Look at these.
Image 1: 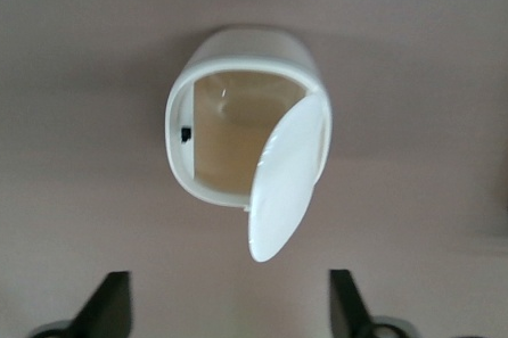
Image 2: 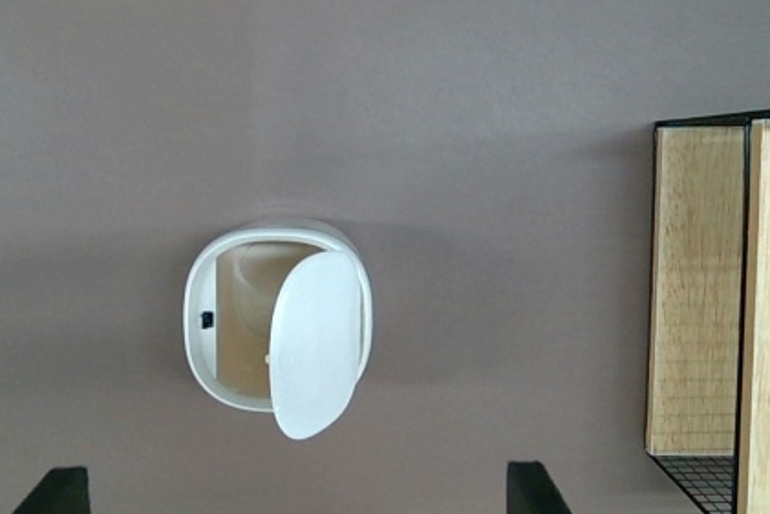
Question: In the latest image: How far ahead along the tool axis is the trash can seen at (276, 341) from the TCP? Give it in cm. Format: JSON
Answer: {"answer_cm": 26.4}

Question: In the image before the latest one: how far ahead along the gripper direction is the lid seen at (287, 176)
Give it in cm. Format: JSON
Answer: {"answer_cm": 17.0}

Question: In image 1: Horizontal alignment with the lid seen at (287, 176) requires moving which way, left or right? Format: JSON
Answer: {"answer": "right"}

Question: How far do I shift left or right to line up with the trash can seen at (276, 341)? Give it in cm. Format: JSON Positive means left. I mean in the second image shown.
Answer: {"left_cm": 3.6}

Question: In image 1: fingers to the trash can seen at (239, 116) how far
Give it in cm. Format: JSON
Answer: {"answer_cm": 34.2}

